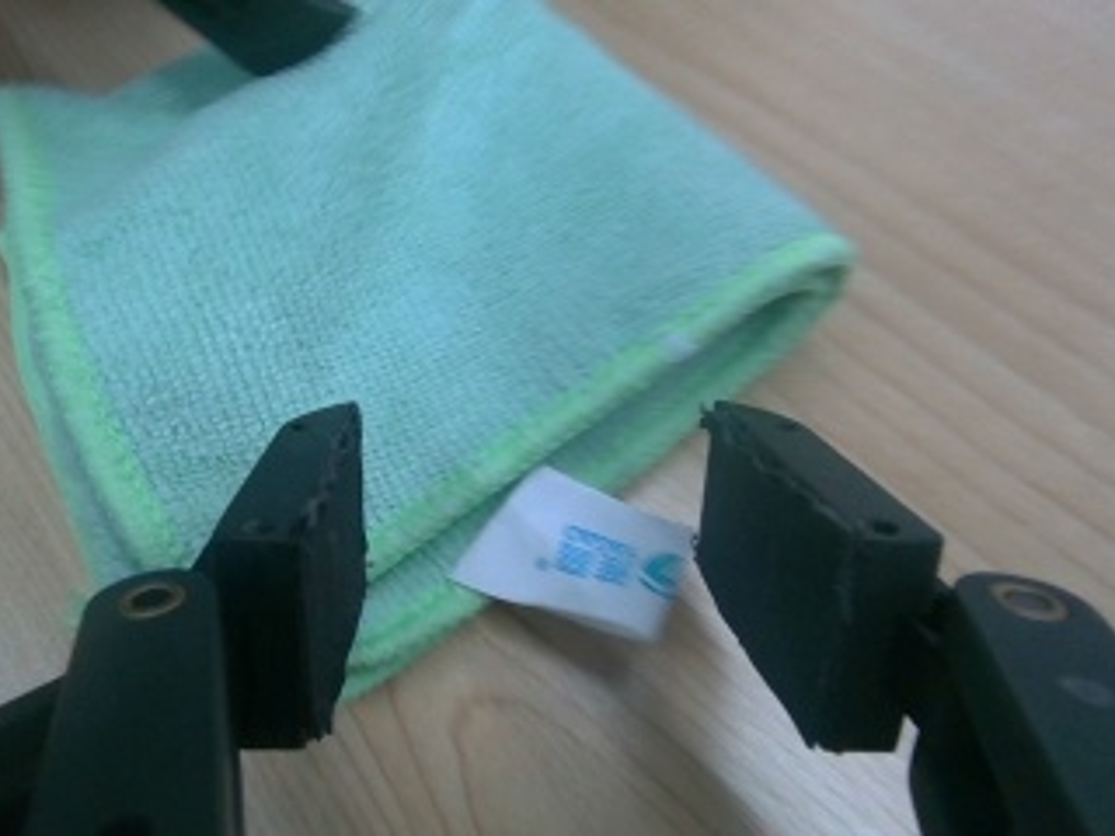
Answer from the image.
Can you estimate how wide the small white tag actually is?
1) 2.9 centimeters 2) 5.1 centimeters 3) 8.8 centimeters
=> 1
